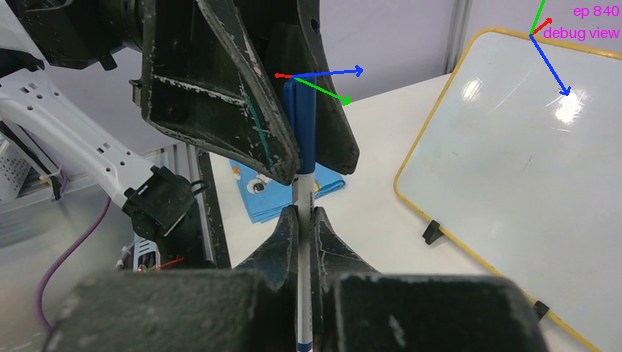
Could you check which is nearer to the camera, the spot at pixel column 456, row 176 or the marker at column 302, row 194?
marker at column 302, row 194
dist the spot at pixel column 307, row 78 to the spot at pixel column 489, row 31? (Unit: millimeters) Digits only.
426
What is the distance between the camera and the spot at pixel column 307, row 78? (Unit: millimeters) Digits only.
124
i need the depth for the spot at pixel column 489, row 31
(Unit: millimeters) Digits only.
431
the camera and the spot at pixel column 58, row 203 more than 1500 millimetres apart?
no
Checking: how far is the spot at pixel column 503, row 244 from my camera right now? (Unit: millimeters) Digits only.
400
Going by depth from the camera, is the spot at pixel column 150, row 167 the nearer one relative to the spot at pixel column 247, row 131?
no
